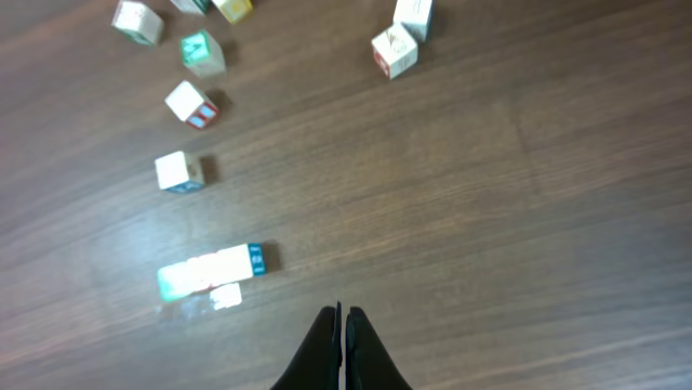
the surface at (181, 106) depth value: 0.336 metres
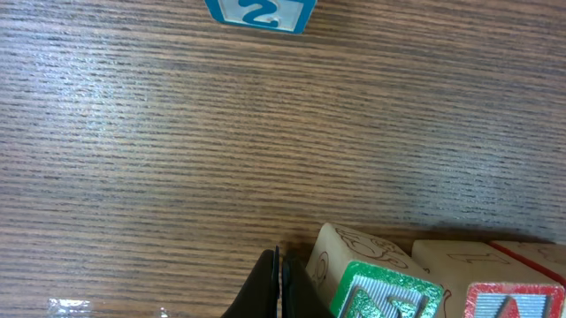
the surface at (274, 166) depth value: 0.102 metres
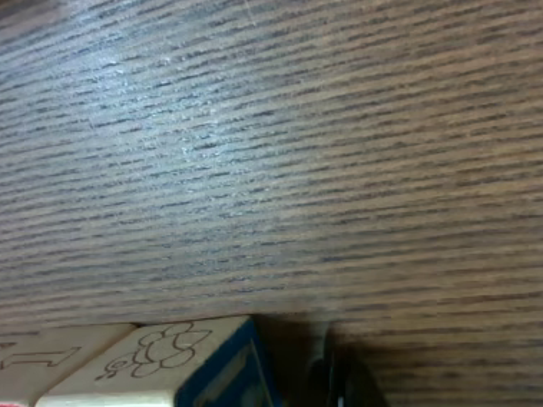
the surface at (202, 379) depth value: 0.081 metres
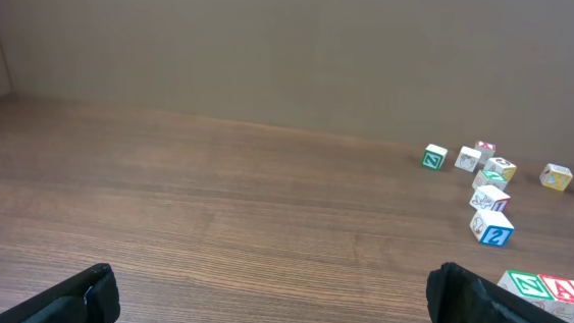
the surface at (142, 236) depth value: 0.336 metres
